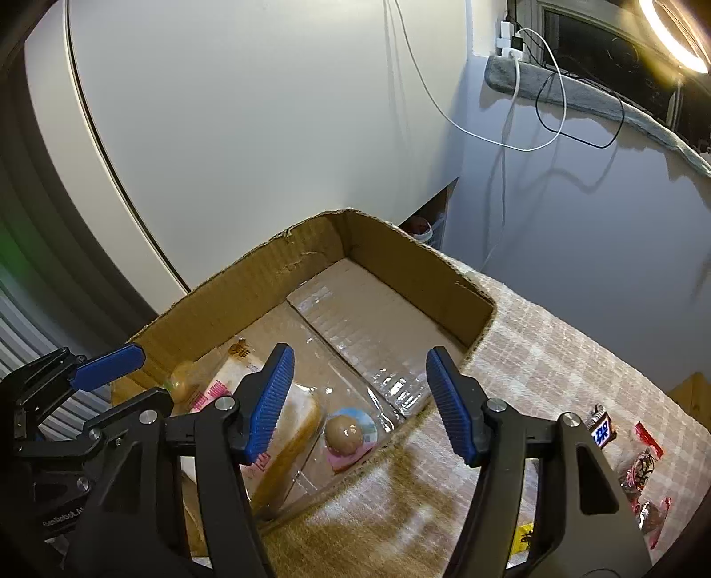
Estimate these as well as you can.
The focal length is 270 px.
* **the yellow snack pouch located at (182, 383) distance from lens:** 7.0 inches
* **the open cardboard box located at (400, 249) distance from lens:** 8.5 inches
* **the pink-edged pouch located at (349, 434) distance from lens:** 6.1 inches
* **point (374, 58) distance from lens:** 10.4 inches
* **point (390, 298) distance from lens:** 9.5 inches
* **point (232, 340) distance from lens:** 9.0 inches
